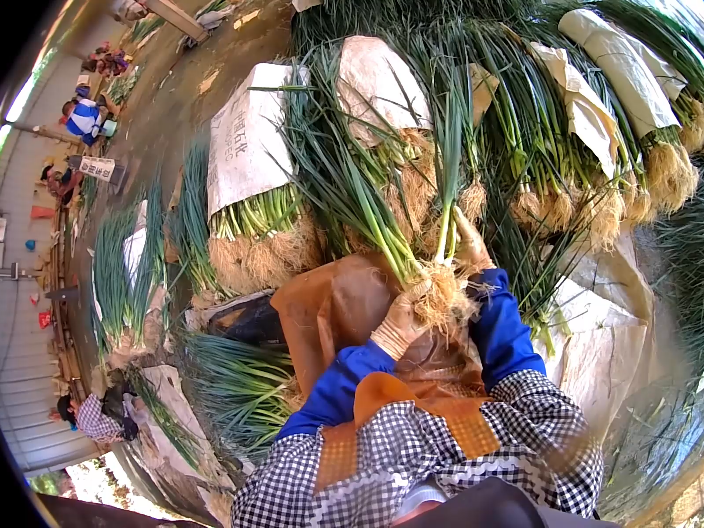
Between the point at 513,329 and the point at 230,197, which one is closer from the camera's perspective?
the point at 513,329

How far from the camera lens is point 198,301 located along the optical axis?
99.2 centimetres

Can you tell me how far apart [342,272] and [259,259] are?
295mm

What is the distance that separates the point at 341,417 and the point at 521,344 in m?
0.321

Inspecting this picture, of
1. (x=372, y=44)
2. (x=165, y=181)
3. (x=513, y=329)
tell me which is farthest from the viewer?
(x=165, y=181)

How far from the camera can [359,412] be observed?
0.971ft

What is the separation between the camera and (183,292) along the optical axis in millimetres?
1280

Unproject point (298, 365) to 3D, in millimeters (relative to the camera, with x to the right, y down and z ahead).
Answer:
(-119, 217, 547)

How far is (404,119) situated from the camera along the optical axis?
58.6 cm

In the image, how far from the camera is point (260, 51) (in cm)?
117.6

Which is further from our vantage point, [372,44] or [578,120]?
[372,44]

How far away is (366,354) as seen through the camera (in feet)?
1.431

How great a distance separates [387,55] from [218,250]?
0.781 m

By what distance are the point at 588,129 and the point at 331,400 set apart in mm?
823

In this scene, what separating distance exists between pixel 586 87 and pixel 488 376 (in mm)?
767

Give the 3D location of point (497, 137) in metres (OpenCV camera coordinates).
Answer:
(0.380, -0.345, 0.590)

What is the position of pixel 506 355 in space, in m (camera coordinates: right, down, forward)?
(0.250, 0.152, 0.373)

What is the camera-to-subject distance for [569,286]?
2.066 feet

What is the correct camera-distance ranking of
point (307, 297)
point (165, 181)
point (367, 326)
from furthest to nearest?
point (165, 181), point (307, 297), point (367, 326)

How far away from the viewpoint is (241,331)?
993mm

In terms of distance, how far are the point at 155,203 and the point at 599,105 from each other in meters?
2.225

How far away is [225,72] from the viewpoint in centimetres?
129.9

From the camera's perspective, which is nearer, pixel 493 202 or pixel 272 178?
pixel 493 202
